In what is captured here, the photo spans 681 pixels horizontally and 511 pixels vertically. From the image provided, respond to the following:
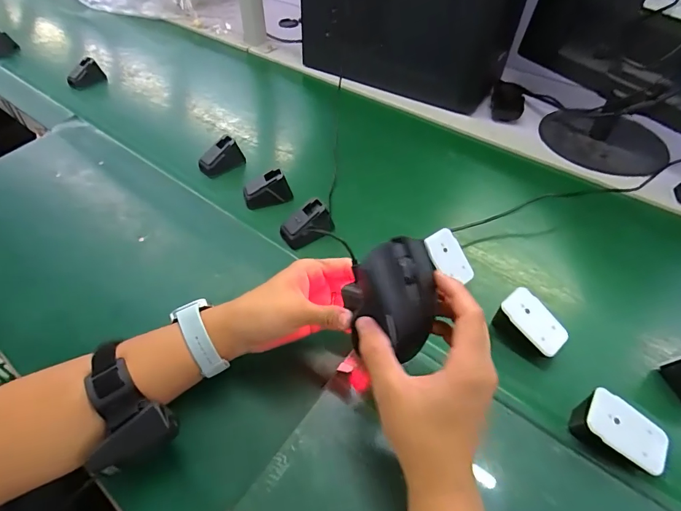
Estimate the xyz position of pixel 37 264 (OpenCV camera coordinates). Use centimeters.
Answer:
(-40.2, 1.2, 52.2)

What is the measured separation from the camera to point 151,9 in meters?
1.04

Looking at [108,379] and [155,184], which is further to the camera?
[155,184]

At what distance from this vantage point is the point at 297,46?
36.49 inches

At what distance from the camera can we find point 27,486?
338mm

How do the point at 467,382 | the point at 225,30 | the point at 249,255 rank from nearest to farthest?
the point at 467,382, the point at 249,255, the point at 225,30

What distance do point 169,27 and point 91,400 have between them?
1039 mm

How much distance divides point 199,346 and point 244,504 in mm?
139

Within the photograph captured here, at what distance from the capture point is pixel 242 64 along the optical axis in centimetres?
90.8

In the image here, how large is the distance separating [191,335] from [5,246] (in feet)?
1.21

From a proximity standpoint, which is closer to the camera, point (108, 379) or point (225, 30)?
point (108, 379)

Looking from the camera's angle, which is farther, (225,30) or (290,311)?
(225,30)

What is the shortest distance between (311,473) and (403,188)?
0.47 m

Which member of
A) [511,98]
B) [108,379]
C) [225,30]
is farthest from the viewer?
[225,30]

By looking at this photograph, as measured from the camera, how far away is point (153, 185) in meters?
0.61

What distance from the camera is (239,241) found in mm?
563

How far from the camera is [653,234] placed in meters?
0.58

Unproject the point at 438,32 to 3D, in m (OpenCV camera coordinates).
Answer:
(0.166, -0.383, 0.698)

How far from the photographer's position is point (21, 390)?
340mm

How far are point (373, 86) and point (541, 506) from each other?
2.336ft

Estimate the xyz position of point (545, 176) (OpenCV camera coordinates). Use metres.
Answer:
(0.302, -0.117, 0.615)

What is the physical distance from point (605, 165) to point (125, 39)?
1173 mm

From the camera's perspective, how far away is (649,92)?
60.3cm
